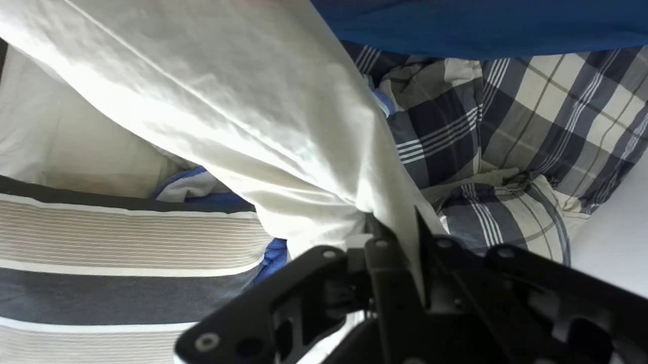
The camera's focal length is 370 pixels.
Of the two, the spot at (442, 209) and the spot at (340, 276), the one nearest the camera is the spot at (340, 276).
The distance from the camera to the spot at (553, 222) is 0.73 m.
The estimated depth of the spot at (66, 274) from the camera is 0.51 m.
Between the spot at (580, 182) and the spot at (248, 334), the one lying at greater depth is the spot at (580, 182).
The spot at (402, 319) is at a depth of 0.08 m.
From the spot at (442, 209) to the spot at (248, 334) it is 0.58 m.
